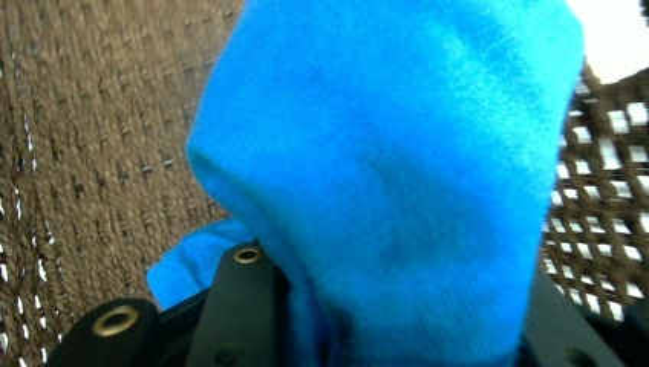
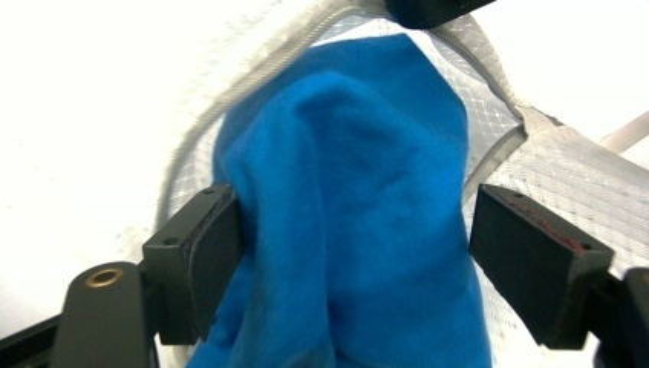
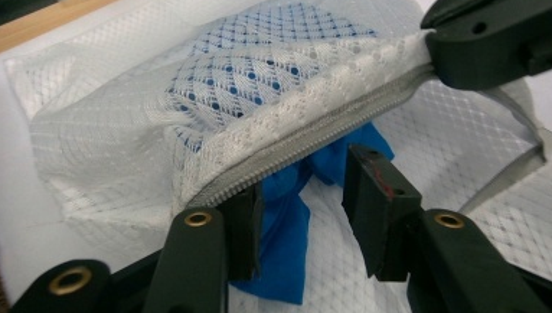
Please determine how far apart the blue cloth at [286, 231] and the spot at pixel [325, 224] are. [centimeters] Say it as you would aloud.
Three centimetres.
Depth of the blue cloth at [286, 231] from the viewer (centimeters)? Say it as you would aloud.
Seventeen centimetres.
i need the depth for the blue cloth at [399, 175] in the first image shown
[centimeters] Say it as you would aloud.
Six centimetres.
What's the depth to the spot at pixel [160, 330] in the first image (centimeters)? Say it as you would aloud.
Seven centimetres.
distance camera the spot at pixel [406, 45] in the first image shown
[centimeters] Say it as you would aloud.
Six centimetres.
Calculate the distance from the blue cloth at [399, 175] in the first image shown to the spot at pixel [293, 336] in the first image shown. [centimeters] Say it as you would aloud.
Four centimetres.
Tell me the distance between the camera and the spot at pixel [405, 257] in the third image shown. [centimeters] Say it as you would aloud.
Seven centimetres.
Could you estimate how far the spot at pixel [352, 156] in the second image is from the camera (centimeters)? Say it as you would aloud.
Ten centimetres.
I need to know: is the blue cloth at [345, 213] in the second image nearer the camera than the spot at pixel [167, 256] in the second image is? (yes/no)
No.
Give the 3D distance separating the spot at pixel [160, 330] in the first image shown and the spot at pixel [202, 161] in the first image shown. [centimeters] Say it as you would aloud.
Four centimetres.
